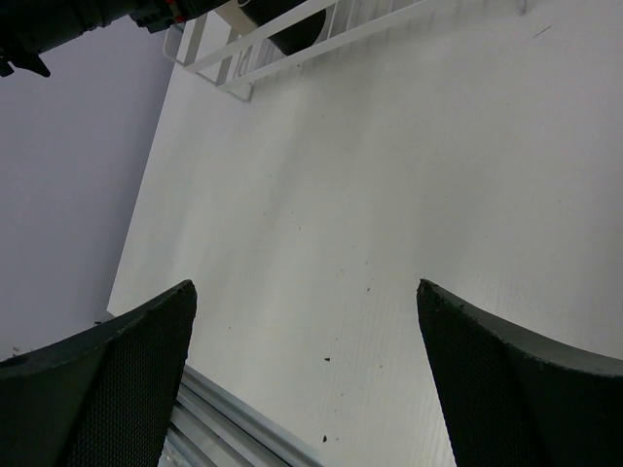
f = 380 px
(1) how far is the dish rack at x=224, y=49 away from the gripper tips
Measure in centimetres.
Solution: About 39.9 centimeters
